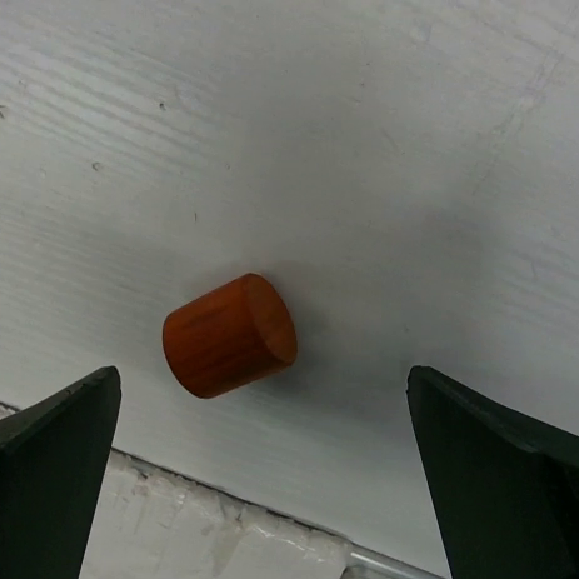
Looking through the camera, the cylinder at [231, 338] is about 12.5 centimetres away.
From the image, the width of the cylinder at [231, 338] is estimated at 3.6 centimetres.
